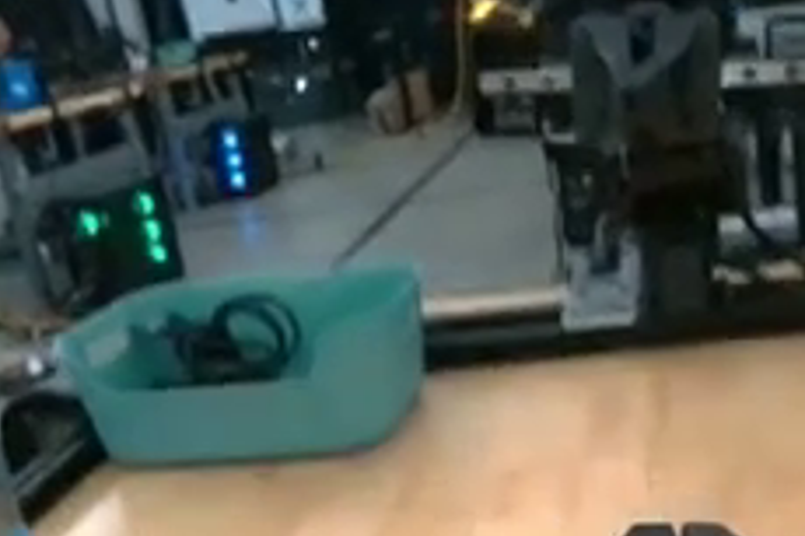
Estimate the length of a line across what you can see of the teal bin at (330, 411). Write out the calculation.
Actual size ≈ 19.9 cm
Edges: (72, 380), (422, 358)
Size in pixels = sqrt((422 - 72)^2 + (380 - 358)^2) = 351 px
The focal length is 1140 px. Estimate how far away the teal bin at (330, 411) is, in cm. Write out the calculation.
Distance = focal length * actual size / size in pixels = 1140 * 19.9 / 351 = 64.6 cm
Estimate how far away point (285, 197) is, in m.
5.66
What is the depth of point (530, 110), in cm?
58.8
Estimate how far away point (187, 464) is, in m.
0.66
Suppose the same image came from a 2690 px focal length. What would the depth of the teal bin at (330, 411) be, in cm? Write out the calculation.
Distance = focal length * actual size / size in pixels = 2690 * 19.9 / 351 = 152.5 cm
